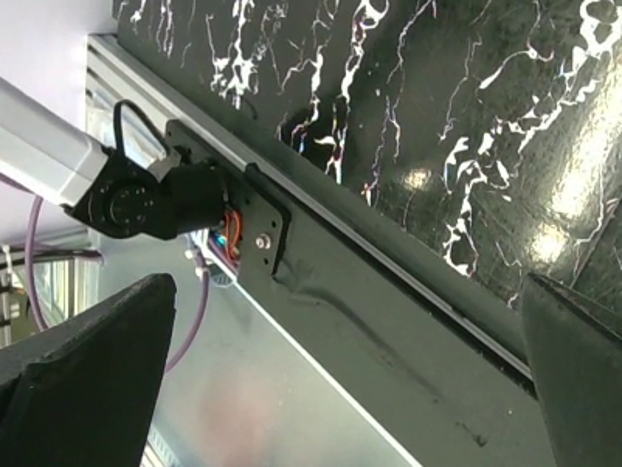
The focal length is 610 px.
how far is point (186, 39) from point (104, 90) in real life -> 20.6 cm
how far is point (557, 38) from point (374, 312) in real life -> 24.2 cm
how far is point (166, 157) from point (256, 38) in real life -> 18.2 cm
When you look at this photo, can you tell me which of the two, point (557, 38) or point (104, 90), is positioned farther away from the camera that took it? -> Point (104, 90)
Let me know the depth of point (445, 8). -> 36.3 cm
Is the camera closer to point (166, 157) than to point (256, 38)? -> No
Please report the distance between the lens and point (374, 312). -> 46.9 cm
